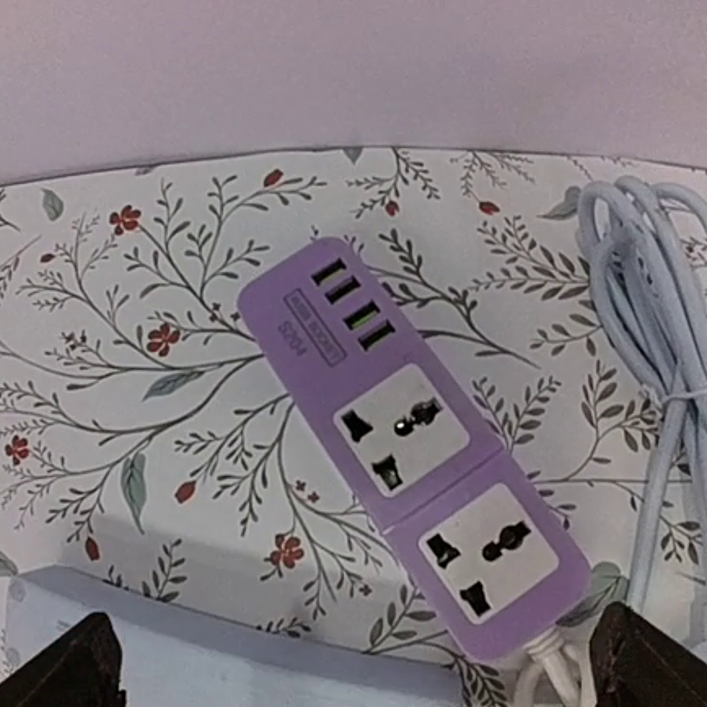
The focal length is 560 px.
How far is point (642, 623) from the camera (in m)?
0.080
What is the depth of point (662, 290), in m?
0.173
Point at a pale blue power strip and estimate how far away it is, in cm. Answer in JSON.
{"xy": [222, 686], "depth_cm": 15.7}
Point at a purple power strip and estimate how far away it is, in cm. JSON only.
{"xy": [471, 531], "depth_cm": 16.5}
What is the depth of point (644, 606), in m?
0.174
